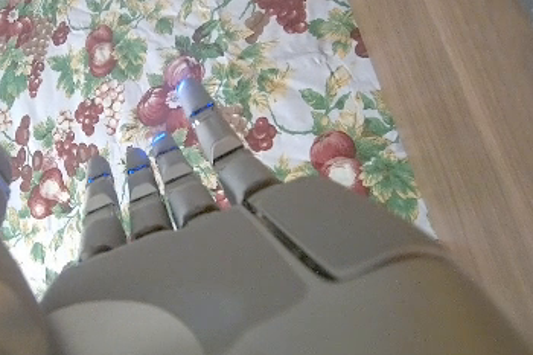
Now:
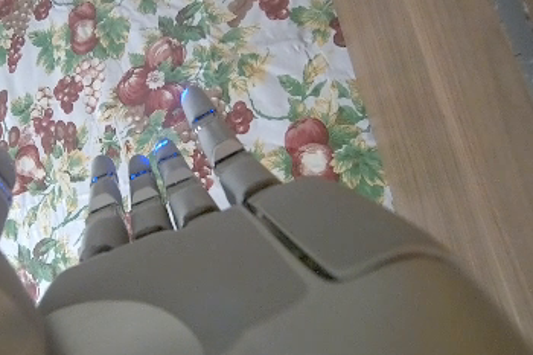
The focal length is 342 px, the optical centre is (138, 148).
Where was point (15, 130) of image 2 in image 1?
[39, 154]
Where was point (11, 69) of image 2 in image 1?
[32, 94]
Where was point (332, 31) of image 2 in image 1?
[353, 42]
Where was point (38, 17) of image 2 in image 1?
[57, 42]
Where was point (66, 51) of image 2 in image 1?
[85, 74]
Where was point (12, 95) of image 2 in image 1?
[34, 119]
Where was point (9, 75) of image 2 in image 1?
[31, 100]
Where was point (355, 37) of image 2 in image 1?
[378, 47]
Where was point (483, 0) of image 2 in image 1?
[519, 18]
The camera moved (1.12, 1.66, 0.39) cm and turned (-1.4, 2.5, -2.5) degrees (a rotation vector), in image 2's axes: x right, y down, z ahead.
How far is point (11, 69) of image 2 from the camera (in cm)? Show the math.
Match in image 1: (32, 94)
Lens distortion: small, but non-square pixels can throw off triangulation
Depth ≈ 64.8 cm
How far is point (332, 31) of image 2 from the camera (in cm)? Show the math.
Match in image 1: (353, 42)
Lens distortion: small, but non-square pixels can throw off triangulation
Depth ≈ 47.2 cm
